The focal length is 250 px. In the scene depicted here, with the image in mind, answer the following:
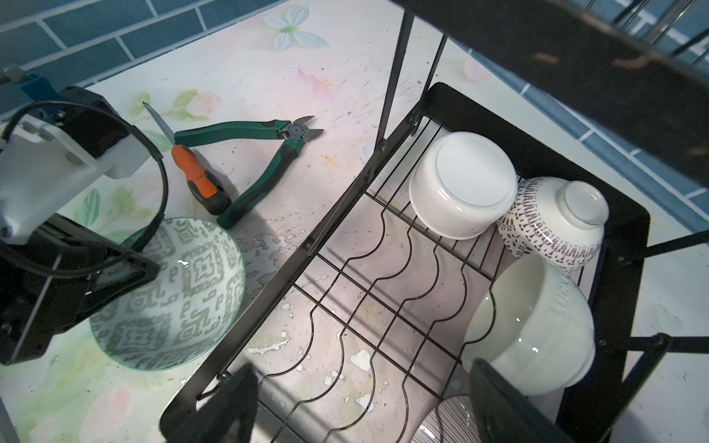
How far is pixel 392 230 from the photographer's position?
0.307 metres

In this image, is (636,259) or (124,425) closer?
(124,425)

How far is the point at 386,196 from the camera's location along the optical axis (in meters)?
0.324

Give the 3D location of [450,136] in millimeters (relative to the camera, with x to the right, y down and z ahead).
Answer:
(98, -97, 271)

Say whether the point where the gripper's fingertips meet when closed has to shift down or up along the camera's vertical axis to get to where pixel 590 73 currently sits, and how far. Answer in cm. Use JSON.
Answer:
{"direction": "up", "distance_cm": 8.7}

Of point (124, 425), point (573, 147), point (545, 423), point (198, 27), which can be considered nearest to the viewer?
point (545, 423)

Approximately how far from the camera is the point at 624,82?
2.35 inches

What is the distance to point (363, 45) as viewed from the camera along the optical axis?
42.5 centimetres

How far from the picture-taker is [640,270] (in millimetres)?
246

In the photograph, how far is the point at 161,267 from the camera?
24.6 centimetres

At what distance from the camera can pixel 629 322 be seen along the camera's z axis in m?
0.228

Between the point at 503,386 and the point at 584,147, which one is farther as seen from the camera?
the point at 584,147

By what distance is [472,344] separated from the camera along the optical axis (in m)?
0.254

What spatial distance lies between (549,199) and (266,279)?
311 mm

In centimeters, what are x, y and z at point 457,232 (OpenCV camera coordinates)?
(10.5, 0.1, 27.0)

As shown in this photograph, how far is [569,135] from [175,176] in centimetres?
60.7

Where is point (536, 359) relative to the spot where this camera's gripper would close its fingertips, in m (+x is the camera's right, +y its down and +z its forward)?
(0.119, 0.030, 0.073)

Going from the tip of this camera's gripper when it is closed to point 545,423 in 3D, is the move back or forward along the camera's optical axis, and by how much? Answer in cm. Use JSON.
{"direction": "back", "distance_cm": 2.9}

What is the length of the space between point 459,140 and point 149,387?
37.9cm

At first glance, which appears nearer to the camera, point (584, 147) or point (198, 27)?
point (584, 147)

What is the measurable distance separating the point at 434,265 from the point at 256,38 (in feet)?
1.417

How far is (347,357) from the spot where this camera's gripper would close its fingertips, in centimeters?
17.4

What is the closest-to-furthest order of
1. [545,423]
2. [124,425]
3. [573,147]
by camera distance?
[545,423]
[124,425]
[573,147]

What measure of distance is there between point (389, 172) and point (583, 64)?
279mm

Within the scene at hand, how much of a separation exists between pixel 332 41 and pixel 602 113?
460 mm

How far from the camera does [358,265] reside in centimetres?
28.8

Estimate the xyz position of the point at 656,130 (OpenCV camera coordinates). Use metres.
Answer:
(0.073, -0.024, 0.062)
